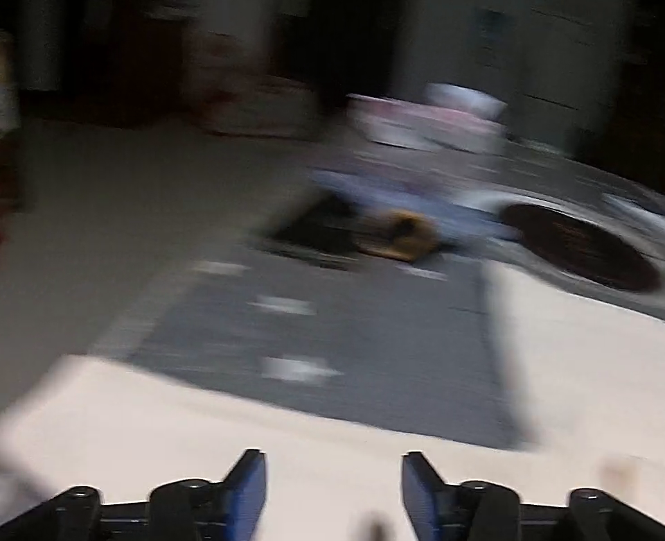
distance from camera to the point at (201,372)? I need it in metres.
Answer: 0.260 m
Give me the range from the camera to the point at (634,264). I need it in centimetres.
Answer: 54.5 cm
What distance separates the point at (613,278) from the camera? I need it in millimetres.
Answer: 490 mm
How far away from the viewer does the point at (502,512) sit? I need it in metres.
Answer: 0.088 m
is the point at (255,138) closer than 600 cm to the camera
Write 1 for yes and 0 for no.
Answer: 1
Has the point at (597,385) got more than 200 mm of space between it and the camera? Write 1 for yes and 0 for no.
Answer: 1
